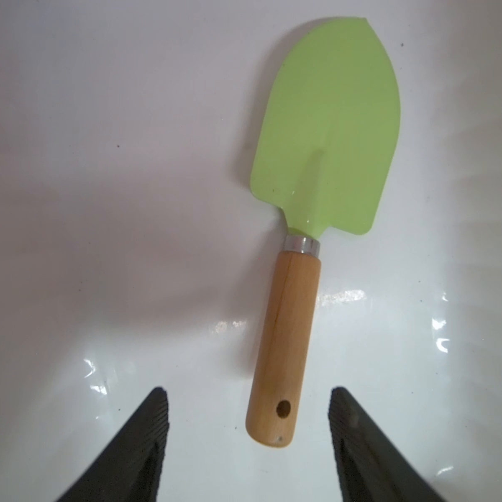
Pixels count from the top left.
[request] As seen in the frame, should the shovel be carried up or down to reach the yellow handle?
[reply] Down.
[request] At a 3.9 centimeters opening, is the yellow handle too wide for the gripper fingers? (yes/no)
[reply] No.
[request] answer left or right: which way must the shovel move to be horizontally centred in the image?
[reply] Left.
